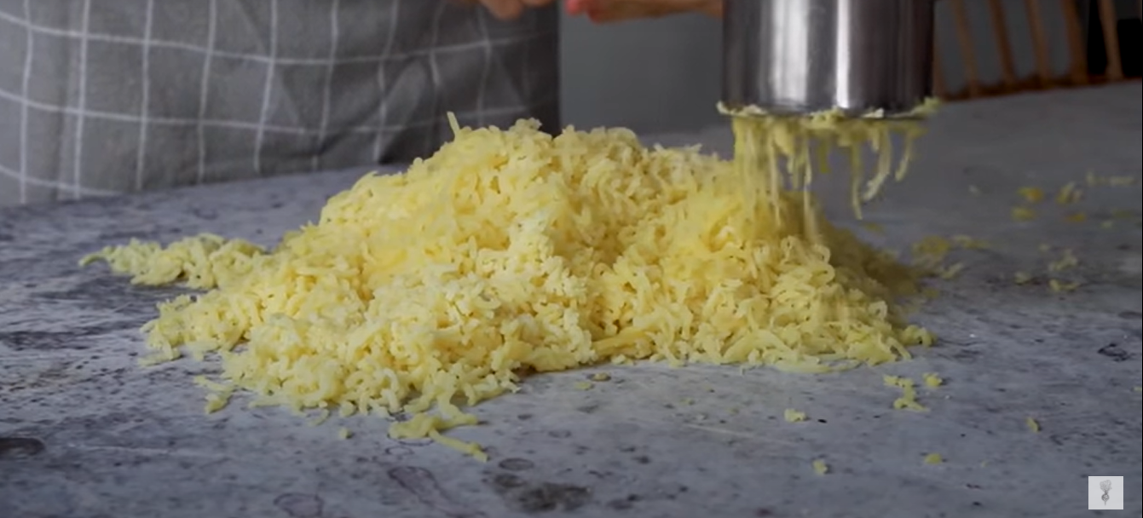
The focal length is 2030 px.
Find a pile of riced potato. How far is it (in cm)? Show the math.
Location: (523, 280)
Endpoints: (89, 257), (912, 269)
Apparent size = sqrt((912 - 89)^2 + (269 - 257)^2) = 823 px
Physical size: about 32.0 cm
Depth = focal length * physical size / apparent size = 2030 * 32.0 / 823 = 78.9 cm
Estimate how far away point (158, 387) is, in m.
0.738
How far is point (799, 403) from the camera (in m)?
0.723
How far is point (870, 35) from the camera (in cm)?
66.9
